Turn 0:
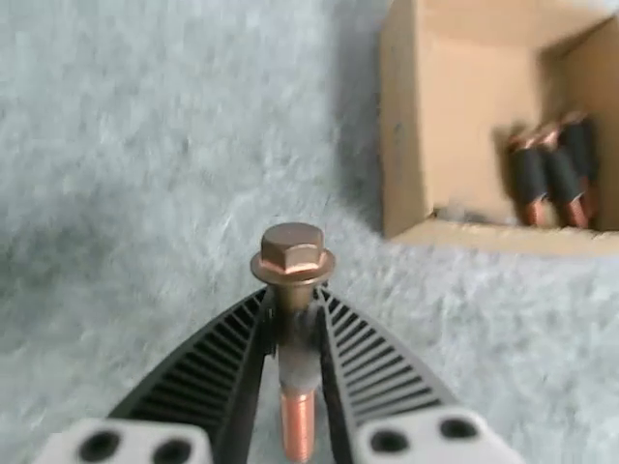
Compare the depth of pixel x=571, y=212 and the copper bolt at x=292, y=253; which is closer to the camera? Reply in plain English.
The copper bolt at x=292, y=253.

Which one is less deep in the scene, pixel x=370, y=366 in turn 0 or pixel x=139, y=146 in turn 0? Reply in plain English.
Pixel x=370, y=366 in turn 0 is the nearer one.

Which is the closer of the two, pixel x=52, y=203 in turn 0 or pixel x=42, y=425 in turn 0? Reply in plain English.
Should be pixel x=42, y=425 in turn 0.

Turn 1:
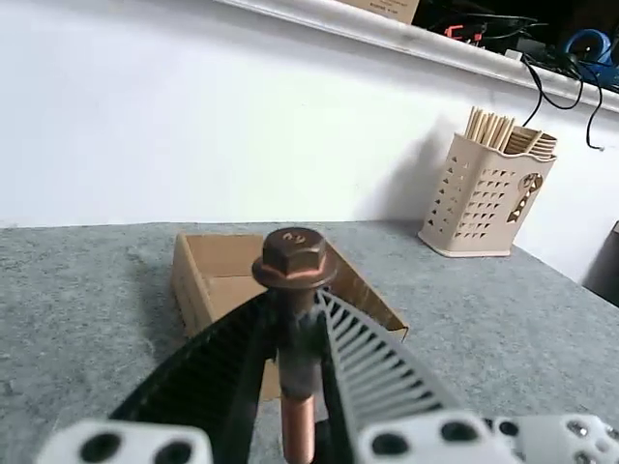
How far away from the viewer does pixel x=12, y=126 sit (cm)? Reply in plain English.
About 38.9cm.

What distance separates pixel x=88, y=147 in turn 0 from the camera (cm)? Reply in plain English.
Somewhere near 24.1cm.

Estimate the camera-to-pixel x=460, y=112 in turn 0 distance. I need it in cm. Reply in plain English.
About 29.7cm from the camera.

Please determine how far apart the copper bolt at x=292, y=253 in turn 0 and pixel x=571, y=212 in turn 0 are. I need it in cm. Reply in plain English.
Around 24.7cm.

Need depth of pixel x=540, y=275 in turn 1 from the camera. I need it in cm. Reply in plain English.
About 63.1cm.

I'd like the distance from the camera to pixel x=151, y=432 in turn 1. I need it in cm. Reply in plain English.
7.4cm.

